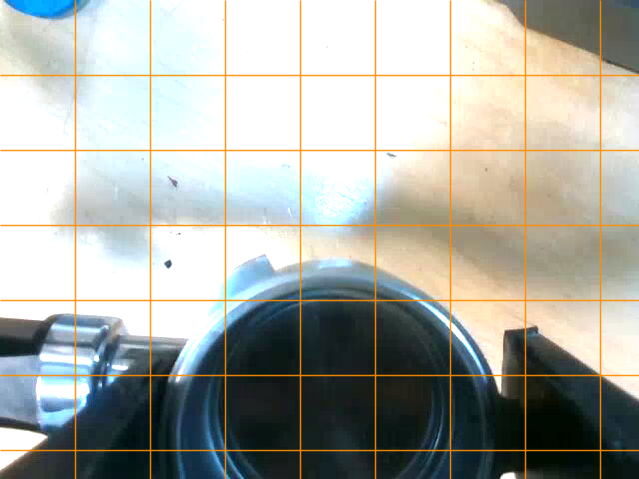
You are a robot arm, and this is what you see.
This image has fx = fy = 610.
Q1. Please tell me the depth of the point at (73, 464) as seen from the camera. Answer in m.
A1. 0.072

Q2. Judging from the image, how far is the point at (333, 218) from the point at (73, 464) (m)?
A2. 0.208

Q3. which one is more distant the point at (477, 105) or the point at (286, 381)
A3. point at (477, 105)

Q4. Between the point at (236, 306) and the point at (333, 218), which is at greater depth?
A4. point at (333, 218)

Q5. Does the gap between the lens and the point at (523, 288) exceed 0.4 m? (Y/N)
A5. N

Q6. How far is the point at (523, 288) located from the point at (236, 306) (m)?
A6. 0.190

